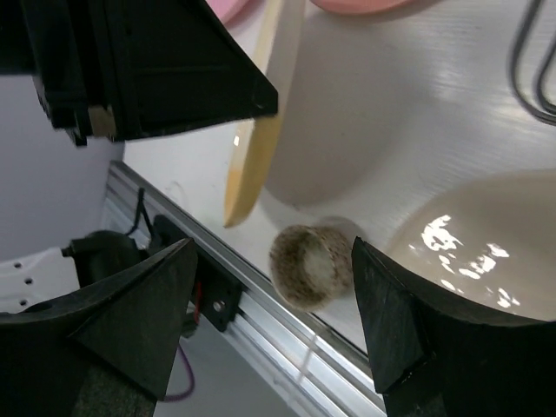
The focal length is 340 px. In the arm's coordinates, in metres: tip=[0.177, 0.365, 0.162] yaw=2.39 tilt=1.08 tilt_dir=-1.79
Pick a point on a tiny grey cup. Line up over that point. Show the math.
Tiny grey cup: pixel (311, 273)
Spot straight below the gripper: (412, 230)
Error right in the image ≈ -0.096 m
Error up in the image ≈ -0.046 m
Image right, in the arm's axes = (cos(yaw), sin(yaw)) = (cos(2.39), sin(2.39)) = (-0.731, 0.683)
Image up, in the arm's axes = (-sin(yaw), cos(yaw)) = (-0.683, -0.731)
Move = error right × image right + error up × image up = -0.096 × (-0.731, 0.683) + (-0.046) × (-0.683, -0.731) = (0.102, -0.032) m
Goal = tip + move = (0.177, 0.365) + (0.102, -0.032) = (0.279, 0.333) m
Distance to move = √(0.102² + (-0.032)²) = 0.107 m
Lined up before the move (within 0.02 m)? 0.107 ≥ 0.02, so no
